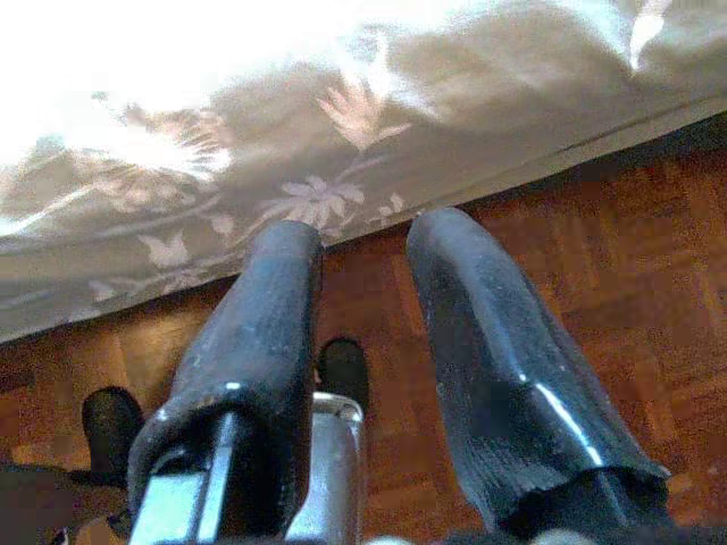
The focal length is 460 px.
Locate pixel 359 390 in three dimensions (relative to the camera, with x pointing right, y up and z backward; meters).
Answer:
(-0.006, -0.169, -0.639)

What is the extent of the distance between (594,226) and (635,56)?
45.0 cm

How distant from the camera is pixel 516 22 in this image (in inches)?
10.57

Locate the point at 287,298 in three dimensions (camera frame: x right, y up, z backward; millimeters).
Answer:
(-11, -4, -65)

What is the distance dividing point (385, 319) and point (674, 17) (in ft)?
1.598

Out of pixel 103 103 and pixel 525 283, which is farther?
pixel 103 103

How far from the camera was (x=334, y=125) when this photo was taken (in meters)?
0.282

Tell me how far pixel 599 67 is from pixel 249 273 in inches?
12.16

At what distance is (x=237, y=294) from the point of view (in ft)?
0.218

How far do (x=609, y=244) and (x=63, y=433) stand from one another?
87.1 centimetres

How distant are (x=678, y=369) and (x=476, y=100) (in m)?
0.659

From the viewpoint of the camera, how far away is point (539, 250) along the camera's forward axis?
2.280 feet

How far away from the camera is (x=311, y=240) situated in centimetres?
8.5

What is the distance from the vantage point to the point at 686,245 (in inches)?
27.89

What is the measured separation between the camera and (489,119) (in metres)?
0.310

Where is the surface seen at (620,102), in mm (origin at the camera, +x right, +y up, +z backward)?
(184, 120, -325)

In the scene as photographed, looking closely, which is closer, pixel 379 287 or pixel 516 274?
pixel 516 274

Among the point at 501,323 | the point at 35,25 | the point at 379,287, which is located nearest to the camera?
the point at 501,323

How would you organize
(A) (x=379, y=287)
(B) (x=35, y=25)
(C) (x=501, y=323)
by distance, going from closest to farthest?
(C) (x=501, y=323) → (B) (x=35, y=25) → (A) (x=379, y=287)

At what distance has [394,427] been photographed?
0.687 metres

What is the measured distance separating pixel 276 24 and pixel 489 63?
0.128 meters

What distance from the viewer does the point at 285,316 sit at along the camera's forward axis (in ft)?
0.205

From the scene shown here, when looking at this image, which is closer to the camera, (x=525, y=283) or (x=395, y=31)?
(x=525, y=283)
